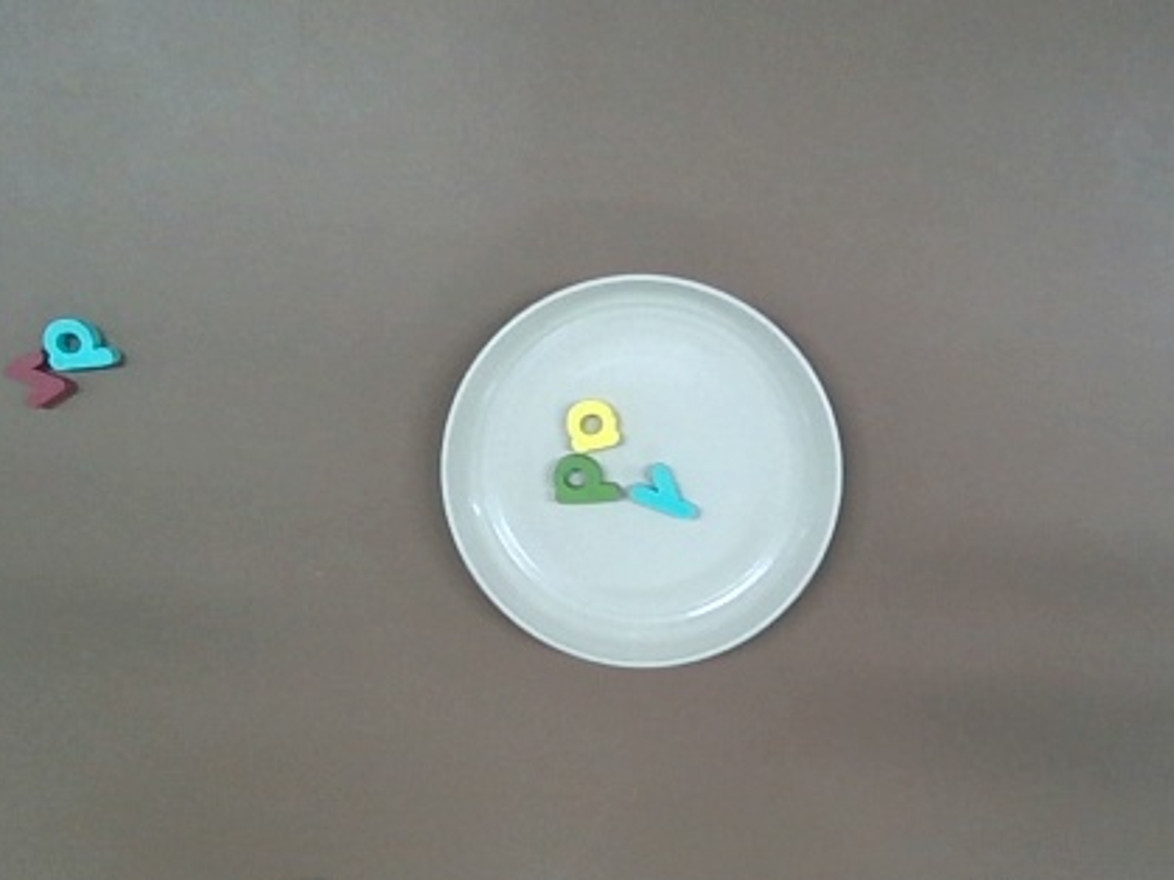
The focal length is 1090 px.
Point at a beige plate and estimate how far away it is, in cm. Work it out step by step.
Pixel: (668, 595)
Edge pixels: (441, 472), (844, 472)
Apparent span = 844 - 441 = 403 px
True span: about 20.1 cm
Distance = focal length * true span / apparent span = 1090 * 20.1 / 403 = 54.4 cm
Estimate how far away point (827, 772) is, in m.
0.604
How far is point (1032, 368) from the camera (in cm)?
55.8
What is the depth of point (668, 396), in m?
0.550
